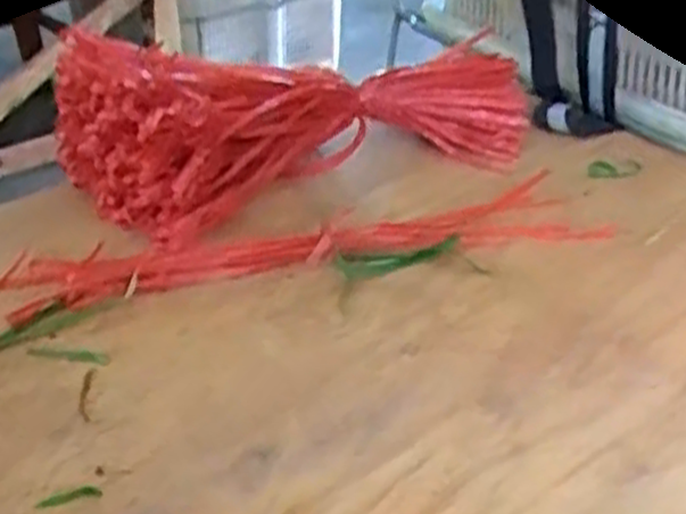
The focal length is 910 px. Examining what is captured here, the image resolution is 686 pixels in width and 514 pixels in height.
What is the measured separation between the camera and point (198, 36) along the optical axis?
5.439ft

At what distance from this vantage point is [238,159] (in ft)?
1.875

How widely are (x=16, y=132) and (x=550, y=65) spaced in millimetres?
869

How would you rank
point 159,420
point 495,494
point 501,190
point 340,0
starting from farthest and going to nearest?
point 340,0, point 501,190, point 159,420, point 495,494

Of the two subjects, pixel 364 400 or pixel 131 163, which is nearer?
pixel 364 400

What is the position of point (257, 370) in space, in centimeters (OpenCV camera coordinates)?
(-4.2, 5.6, 45.0)

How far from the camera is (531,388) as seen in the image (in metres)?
0.448

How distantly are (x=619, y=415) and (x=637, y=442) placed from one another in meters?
0.019

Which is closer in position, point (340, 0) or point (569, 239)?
point (569, 239)

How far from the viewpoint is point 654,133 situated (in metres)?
0.697

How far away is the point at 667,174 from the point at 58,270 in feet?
1.370

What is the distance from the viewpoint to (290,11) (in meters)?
1.878

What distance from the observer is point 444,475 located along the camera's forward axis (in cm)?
39.5

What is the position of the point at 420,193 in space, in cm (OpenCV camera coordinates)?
(5.3, -4.3, 61.5)

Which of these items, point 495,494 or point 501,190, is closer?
point 495,494

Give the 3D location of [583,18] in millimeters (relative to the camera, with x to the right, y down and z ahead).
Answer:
(185, -184, 697)

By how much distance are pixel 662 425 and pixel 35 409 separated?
11.68 inches

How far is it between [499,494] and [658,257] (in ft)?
0.755

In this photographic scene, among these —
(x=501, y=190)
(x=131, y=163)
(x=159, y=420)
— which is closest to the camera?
(x=159, y=420)

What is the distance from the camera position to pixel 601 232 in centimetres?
57.4

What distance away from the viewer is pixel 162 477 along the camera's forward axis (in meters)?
0.399

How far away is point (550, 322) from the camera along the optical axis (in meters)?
0.493

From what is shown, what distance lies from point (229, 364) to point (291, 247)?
4.76 inches
